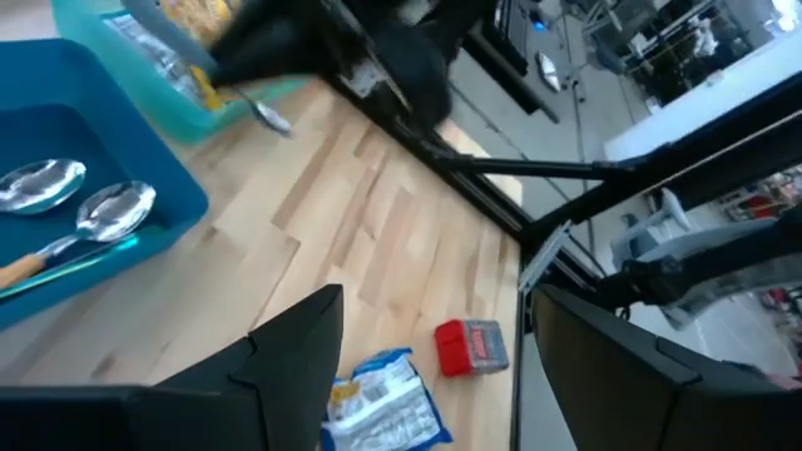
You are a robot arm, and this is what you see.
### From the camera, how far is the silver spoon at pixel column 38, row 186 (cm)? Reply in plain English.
Looks like 31.0 cm.

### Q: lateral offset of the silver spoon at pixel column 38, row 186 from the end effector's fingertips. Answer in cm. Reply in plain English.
It's 29.4 cm to the left.

